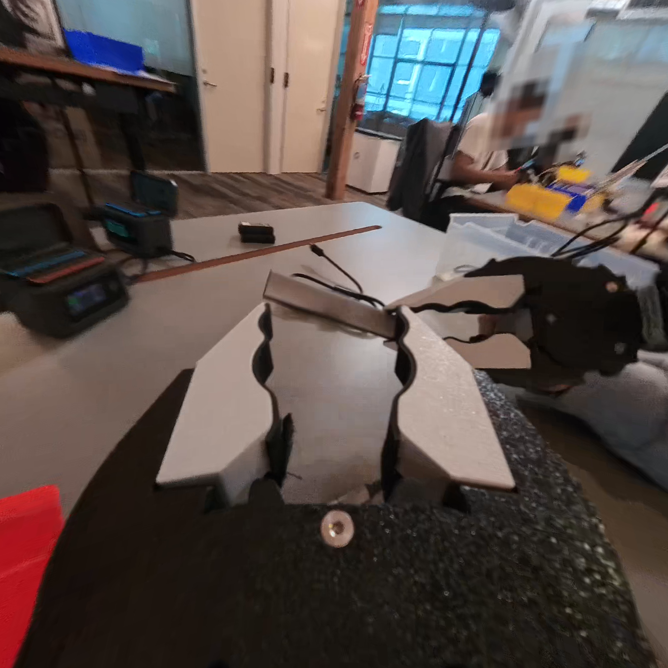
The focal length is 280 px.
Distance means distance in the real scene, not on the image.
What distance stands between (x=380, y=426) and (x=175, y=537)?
0.199m

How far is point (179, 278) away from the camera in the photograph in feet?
1.138

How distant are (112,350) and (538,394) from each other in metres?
0.406

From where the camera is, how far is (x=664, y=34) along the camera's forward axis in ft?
12.654

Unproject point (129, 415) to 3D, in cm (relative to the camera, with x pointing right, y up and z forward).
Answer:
(-14.6, -5.8, 19.9)

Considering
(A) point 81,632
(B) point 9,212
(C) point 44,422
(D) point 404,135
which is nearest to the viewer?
(A) point 81,632

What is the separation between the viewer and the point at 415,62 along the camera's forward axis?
15.153 feet

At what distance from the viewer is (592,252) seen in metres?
0.424

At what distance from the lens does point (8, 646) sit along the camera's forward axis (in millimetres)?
107

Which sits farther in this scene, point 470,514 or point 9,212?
point 9,212

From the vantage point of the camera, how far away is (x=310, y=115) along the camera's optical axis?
4303mm

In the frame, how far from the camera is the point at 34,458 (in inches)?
6.59

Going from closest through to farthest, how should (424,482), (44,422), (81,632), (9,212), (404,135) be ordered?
(81,632)
(424,482)
(44,422)
(9,212)
(404,135)

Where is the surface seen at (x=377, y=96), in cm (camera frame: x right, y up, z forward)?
(76.6, 415.7, 491.4)

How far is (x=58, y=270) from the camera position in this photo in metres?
0.228

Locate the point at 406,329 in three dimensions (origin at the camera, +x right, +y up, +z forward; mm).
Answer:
(29, 2, 112)

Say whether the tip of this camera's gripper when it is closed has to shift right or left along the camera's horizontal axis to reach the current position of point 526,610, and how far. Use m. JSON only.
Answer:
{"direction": "right", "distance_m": 0.028}

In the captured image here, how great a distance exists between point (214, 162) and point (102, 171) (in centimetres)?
124.4

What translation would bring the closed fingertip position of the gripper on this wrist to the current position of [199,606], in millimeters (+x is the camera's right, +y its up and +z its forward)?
(-20, -55, -111)

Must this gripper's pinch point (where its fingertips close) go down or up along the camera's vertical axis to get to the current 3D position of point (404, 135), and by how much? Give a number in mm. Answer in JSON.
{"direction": "up", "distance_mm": 3204}

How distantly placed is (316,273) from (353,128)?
3.680 meters

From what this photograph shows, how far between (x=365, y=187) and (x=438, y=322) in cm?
454.5

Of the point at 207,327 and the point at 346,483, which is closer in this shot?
the point at 346,483

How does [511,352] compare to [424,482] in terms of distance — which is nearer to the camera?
[424,482]

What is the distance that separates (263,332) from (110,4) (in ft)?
13.382

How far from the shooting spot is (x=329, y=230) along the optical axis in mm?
590

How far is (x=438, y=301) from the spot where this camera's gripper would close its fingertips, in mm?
99
